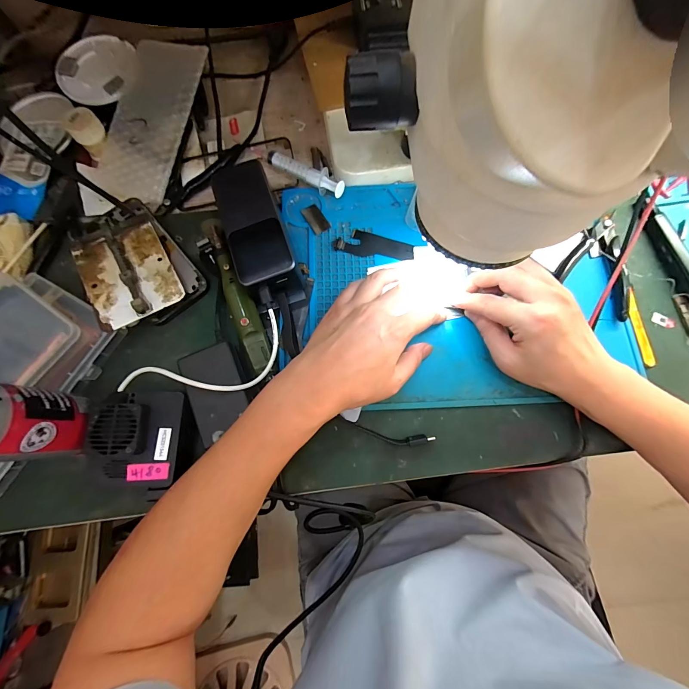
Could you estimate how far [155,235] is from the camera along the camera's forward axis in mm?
337

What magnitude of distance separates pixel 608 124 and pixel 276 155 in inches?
13.68

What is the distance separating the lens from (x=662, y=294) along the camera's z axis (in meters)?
0.33

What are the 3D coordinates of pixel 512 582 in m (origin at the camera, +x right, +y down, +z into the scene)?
(0.154, 0.217, 0.293)

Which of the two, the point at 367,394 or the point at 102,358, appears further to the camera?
the point at 102,358

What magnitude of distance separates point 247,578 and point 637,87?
115.9 centimetres

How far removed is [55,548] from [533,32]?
72.5cm

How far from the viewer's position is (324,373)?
23.7 centimetres

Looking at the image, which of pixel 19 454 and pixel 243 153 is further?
pixel 243 153

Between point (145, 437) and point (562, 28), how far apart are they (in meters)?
0.32

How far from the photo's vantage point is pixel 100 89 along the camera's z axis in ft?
1.20

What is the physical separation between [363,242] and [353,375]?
171mm

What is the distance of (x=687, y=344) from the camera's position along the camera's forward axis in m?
0.31

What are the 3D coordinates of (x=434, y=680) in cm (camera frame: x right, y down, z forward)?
(6.1, 22.7, 21.6)

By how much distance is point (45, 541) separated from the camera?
18.58 inches

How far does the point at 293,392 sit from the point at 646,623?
1.39 metres

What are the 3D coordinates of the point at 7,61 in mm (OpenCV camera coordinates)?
(-430, -361, 409)

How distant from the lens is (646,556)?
0.93 meters

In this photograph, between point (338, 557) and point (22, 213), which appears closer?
point (22, 213)

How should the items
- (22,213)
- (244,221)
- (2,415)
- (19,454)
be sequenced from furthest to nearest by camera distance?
(22,213) → (244,221) → (19,454) → (2,415)

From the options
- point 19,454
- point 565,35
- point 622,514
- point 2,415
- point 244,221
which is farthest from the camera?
point 622,514

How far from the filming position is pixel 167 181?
0.35 metres

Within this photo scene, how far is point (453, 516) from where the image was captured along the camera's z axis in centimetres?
40.5
